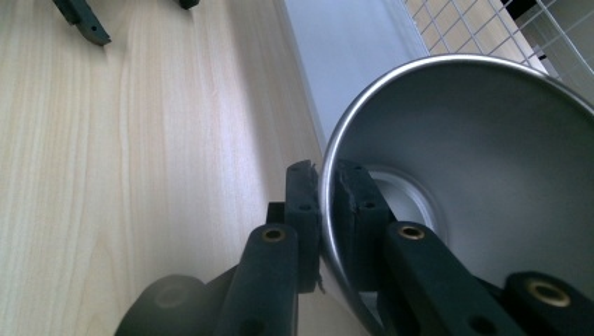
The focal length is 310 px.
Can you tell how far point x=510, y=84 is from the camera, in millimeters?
111 millimeters
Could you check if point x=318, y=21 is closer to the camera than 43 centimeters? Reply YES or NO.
YES
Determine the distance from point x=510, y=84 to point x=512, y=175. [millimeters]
50 millimeters
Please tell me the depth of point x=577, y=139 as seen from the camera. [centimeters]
10.6 centimeters
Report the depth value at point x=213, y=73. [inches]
9.6 inches
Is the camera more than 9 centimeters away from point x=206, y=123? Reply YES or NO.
YES
